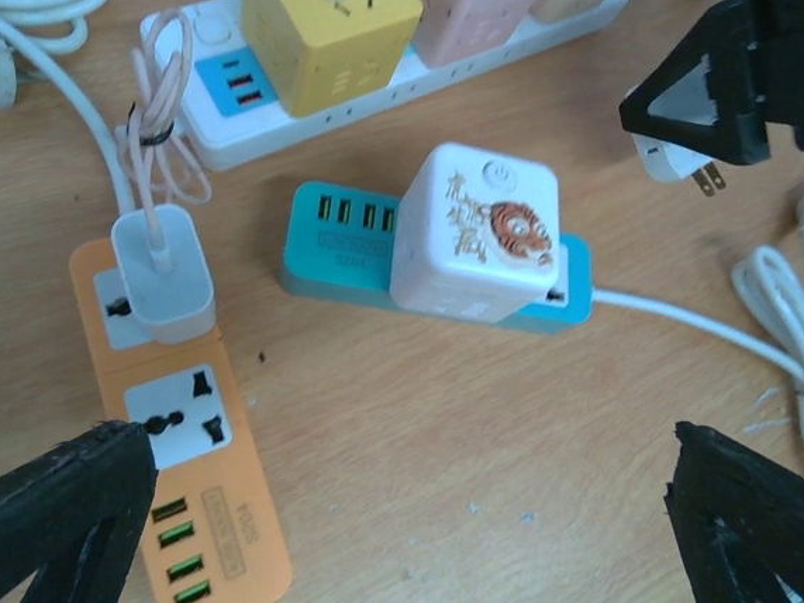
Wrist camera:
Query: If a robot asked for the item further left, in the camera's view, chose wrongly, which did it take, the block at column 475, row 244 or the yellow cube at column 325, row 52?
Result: the block
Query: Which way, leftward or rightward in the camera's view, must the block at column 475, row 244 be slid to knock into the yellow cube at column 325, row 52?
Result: leftward
